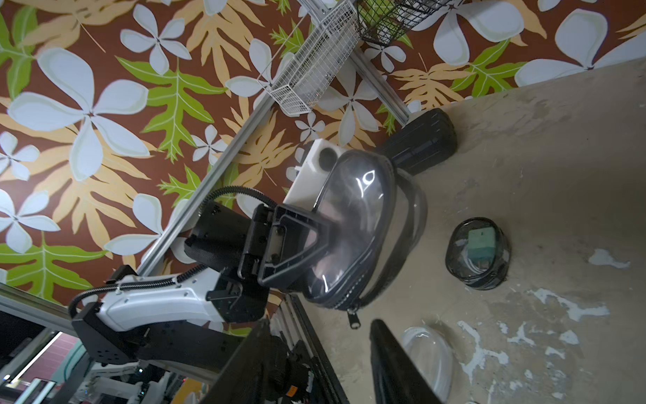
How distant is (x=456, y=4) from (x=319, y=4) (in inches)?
14.93

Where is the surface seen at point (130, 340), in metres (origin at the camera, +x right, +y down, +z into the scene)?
(-0.302, 0.203, 0.365)

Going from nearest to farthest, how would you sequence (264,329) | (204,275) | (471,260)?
1. (264,329)
2. (204,275)
3. (471,260)

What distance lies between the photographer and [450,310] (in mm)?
392

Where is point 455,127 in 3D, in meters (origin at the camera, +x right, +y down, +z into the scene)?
(0.344, -0.181, 0.619)

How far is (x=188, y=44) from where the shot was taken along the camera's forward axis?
0.595 metres

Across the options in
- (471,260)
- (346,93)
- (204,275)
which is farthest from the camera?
(346,93)

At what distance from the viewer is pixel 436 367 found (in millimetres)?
363

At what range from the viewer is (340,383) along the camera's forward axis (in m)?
0.471

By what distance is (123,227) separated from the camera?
0.599 m

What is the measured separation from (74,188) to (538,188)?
954 mm

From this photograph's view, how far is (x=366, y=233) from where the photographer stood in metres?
0.135

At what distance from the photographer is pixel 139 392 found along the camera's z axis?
1089mm

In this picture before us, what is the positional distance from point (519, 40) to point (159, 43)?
31.79 inches

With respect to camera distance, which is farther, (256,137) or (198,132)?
(256,137)

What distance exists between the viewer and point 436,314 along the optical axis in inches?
15.90

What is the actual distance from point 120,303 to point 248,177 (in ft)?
1.423

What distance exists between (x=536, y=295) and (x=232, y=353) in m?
0.490

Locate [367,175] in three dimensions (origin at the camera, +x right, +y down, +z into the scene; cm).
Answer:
(2.7, -1.5, 14.3)

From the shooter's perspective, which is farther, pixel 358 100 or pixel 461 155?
pixel 358 100

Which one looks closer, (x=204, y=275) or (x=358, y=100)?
(x=204, y=275)

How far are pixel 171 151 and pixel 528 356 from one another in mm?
785

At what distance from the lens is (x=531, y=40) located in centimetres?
46.1
